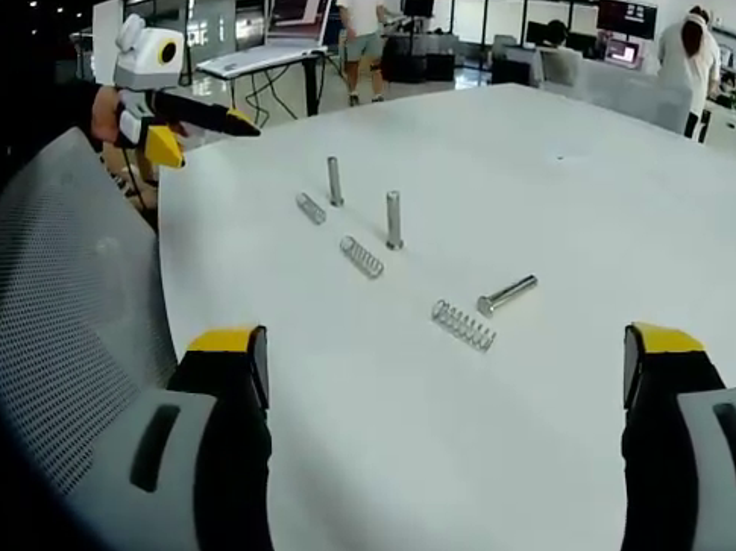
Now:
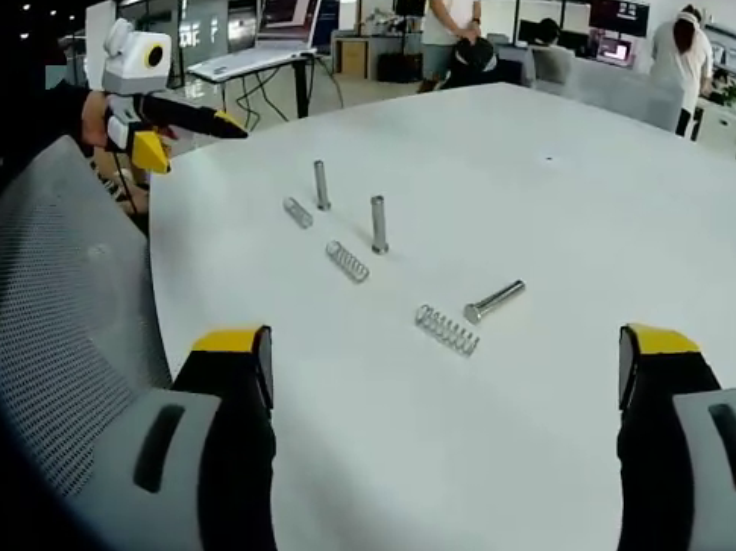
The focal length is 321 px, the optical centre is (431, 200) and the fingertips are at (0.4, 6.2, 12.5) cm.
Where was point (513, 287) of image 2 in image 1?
[525, 282]
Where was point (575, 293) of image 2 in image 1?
[584, 290]
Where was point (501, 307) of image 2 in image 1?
[512, 300]
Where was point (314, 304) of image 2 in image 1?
[327, 299]
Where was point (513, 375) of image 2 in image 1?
[527, 370]
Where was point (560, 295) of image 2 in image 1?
[568, 291]
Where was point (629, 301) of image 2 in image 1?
[635, 300]
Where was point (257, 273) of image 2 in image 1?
[268, 269]
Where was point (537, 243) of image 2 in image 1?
[547, 240]
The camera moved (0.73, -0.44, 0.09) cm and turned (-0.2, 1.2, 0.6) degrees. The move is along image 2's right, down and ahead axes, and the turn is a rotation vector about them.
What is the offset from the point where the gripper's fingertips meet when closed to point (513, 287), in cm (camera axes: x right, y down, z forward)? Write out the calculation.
Same point in image 1: (525, 282)
Lens distortion: small
Corrected for the turn = (525, 282) rotated by (0.2, -1.2, -0.6) degrees = (519, 279)
Disparity in y = 279 - 287 = -8 px, too small to triangulate
Depth: about 27.9 cm
Right of the camera: about 7.5 cm
Down from the camera: about 7.9 cm
From the fingertips = (right, down, depth) - fingertips = (7.5, 7.9, 27.9) - (0.4, 6.2, 12.5) = (7.1, 1.7, 15.4) cm
Between the fingers? no
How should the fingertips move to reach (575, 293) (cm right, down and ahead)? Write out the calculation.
Same point in image 1: (584, 290)
Lens distortion: too large to triangulate
Depth: about 27.9 cm
Right of the camera: about 14.0 cm
Down from the camera: about 9.0 cm
From the fingertips = (right, down, depth) - fingertips = (14.0, 9.0, 27.9) - (0.4, 6.2, 12.5) = (13.6, 2.8, 15.4) cm
Between the fingers? no
